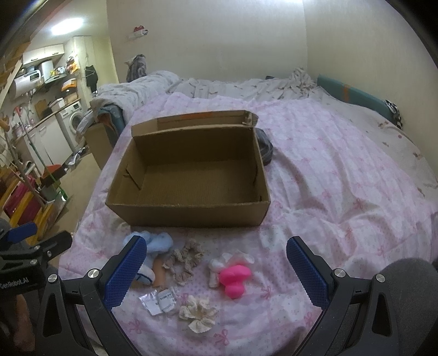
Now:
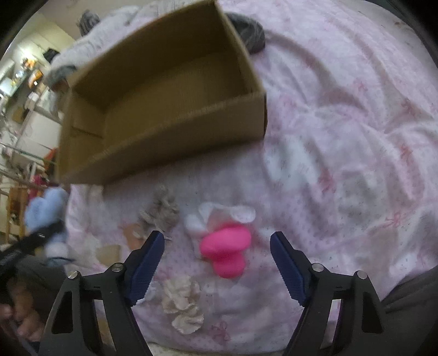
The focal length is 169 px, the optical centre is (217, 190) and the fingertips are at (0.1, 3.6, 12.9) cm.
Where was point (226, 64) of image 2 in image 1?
[242, 170]
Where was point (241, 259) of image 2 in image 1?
[243, 286]
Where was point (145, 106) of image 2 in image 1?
[183, 181]
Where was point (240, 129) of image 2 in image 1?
[248, 218]
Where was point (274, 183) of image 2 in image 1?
[265, 248]
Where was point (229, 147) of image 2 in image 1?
[238, 227]
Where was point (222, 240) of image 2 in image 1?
[237, 269]
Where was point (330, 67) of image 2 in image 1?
[309, 182]
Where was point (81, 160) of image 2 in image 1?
[125, 200]
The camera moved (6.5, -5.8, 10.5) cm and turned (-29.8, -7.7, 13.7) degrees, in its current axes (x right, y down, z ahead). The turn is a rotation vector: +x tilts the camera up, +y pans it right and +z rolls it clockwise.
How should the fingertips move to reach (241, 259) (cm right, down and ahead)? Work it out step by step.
In image 1: (243, 286)
Lens distortion: too large to triangulate
Depth by eye ≈ 13.4 cm
Right of the camera ≈ 2.0 cm
Down from the camera ≈ 5.9 cm
From the fingertips = (right, down, depth) − fingertips = (2.0, 5.9, 13.4) − (0.1, 3.6, 12.9) = (1.9, 2.3, 0.5) cm
Between the fingers? no
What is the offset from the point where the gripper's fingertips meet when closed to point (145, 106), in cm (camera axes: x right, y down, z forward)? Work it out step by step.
In image 1: (183, 181)
Lens distortion: too large to triangulate
Depth by eye ≈ 23.8 cm
Right of the camera ≈ -12.0 cm
Down from the camera ≈ -14.0 cm
From the fingertips = (right, down, depth) − fingertips = (-12.0, -14.0, 23.8) − (0.1, 3.6, 12.9) = (-12.1, -17.6, 10.9) cm
Between the fingers? no
